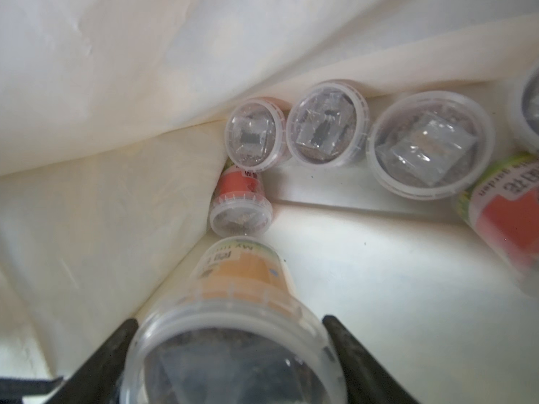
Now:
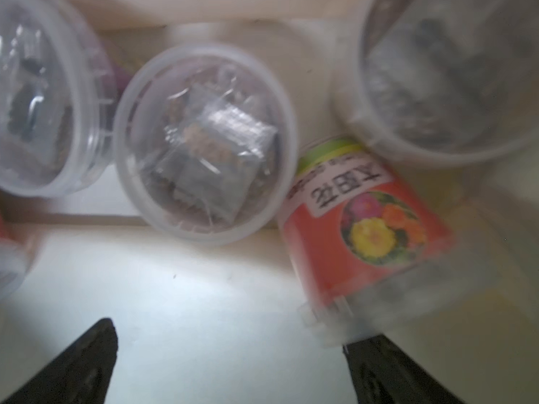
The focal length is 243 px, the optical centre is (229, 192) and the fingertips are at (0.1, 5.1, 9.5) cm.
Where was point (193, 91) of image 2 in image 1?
[423, 115]
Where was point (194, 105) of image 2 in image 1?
[421, 122]
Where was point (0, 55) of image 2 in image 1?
[316, 113]
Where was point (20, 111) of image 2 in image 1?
[318, 133]
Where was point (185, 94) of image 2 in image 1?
[417, 116]
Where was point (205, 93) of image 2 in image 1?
[431, 116]
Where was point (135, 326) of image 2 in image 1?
[330, 271]
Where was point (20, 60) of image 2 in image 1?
[323, 111]
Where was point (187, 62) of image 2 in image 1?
[423, 100]
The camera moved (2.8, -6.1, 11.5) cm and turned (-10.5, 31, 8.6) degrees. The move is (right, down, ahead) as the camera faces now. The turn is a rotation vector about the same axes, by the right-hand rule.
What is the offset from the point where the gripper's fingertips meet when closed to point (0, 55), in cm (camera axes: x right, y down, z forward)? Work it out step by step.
Same point in image 1: (316, 113)
Lens distortion: small
Corrected for the turn = (316, 113) rotated by (10.5, -31, -8.6) degrees = (165, 60)
Disparity in x = 165 - 0 = 165 px
Pixels from centre = 165 - 229 = -64 px
Depth = (focal length * move right - pixels from centre * move ahead) / disparity = (243 * 2.8 - (-64) * 11.5) / 165 = (680.4 - (-736)) / 165 = 1416.4 / 165 = 8.6 cm
Right of the camera ~ -8.2 cm
Down from the camera ~ -4.6 cm
Offset = (right, down, depth) - fingertips = (-8.2, -4.6, 8.6) - (0.1, 5.1, 9.5) = (-8.3, -9.7, -0.9) cm
Between the fingers? no
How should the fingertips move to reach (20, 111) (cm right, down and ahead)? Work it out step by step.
Same point in image 1: (318, 133)
Lens distortion: small
Corrected for the turn = (318, 133) rotated by (10.5, -31, -8.6) degrees = (170, 82)
Disparity in x = 170 - 20 = 150 px
Pixels from centre = 170 - 229 = -59 px
Depth = (focal length * move right - pixels from centre * move ahead) / disparity = (243 * 2.8 - (-59) * 11.5) / 150 = (680.4 - (-678.5)) / 150 = 1358.9 / 150 = 9.1 cm
Right of the camera ~ -7.8 cm
Down from the camera ~ -2.8 cm
Offset = (right, down, depth) - fingertips = (-7.8, -2.8, 9.1) - (0.1, 5.1, 9.5) = (-7.9, -7.9, -0.4) cm
Between the fingers? no
